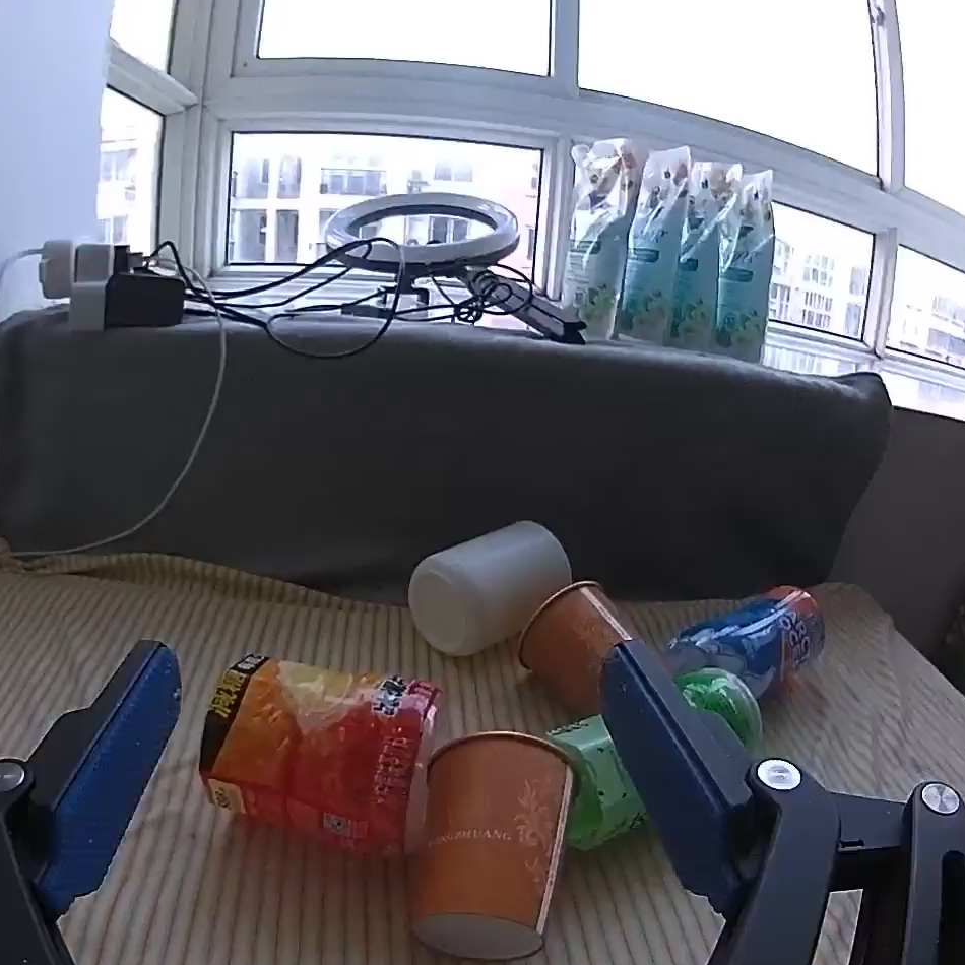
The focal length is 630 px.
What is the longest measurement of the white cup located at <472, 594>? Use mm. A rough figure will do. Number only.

113

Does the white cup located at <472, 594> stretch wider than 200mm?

nope

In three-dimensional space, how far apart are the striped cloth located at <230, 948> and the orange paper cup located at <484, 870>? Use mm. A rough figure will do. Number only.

112

